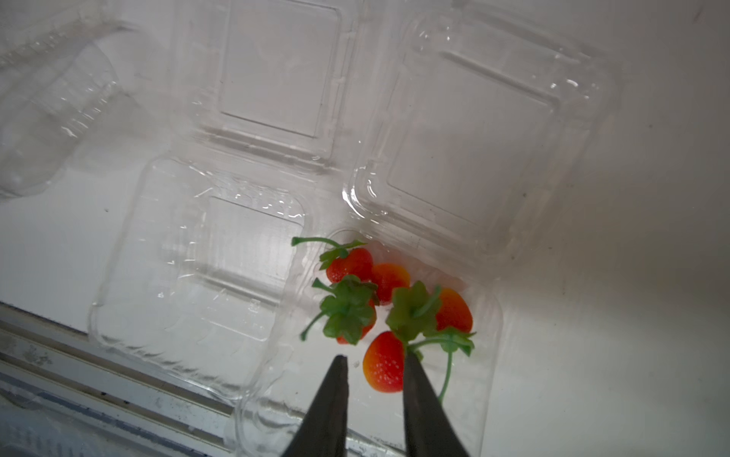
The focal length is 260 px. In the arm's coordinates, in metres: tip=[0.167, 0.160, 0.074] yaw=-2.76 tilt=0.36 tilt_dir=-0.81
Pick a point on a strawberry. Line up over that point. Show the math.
Strawberry: at (383, 362)
Where the gripper would land: (378, 322)
Gap right in the image ~ 0.003 m
Gap up in the image ~ -0.020 m
Image right, in the arm's axes = (cos(yaw), sin(yaw)) = (cos(-2.76), sin(-2.76)) = (-0.928, -0.372)
Image up, in the arm's axes = (-sin(yaw), cos(yaw)) = (0.372, -0.928)
Move = gap right * image right + gap up * image up = 0.003 * (-0.928, -0.372) + (-0.020) * (0.372, -0.928) = (-0.010, 0.017) m
Target = tip + move = (0.167, 0.160) + (-0.010, 0.017) = (0.157, 0.177) m
Distance to move = sqrt((-0.010)**2 + 0.017**2) = 0.01972 m
Lined up already (within 0.02 m)? 0.01972 < 0.02, so yes
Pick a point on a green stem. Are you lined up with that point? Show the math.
Green stem: at (323, 313)
Where the gripper would land: (378, 322)
Gap right in the image ~ -0.029 m
Gap up in the image ~ 0.002 m
Image right, in the arm's axes = (cos(yaw), sin(yaw)) = (cos(-2.76), sin(-2.76)) = (-0.928, -0.372)
Image up, in the arm's axes = (-sin(yaw), cos(yaw)) = (0.372, -0.928)
Move = gap right * image right + gap up * image up = -0.029 * (-0.928, -0.372) + 0.002 * (0.372, -0.928) = (0.028, 0.009) m
Target = tip + move = (0.167, 0.160) + (0.028, 0.009) = (0.195, 0.169) m
Distance to move = sqrt(0.028**2 + 0.009**2) = 0.029 m
Lined up (within 0.02 m)? 0.029 >= 0.02, so no
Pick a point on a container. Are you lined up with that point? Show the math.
Container: at (396, 124)
Where the gripper would land: (378, 322)
Gap right in the image ~ 0.007 m
Gap up in the image ~ 0.097 m
Image right, in the arm's axes = (cos(yaw), sin(yaw)) = (cos(-2.76), sin(-2.76)) = (-0.928, -0.372)
Image up, in the arm's axes = (-sin(yaw), cos(yaw)) = (0.372, -0.928)
Move = gap right * image right + gap up * image up = 0.007 * (-0.928, -0.372) + 0.097 * (0.372, -0.928) = (0.030, -0.093) m
Target = tip + move = (0.167, 0.160) + (0.030, -0.093) = (0.197, 0.067) m
Distance to move = sqrt(0.030**2 + (-0.093)**2) = 0.098 m
Lined up (within 0.02 m)? 0.098 >= 0.02, so no
